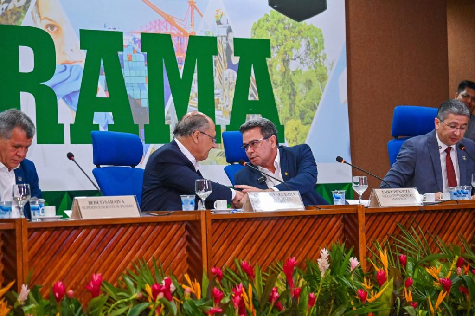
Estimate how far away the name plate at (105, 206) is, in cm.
569.2
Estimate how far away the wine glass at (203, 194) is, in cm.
623.2
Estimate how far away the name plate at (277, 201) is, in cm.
606.3
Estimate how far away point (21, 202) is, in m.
5.846
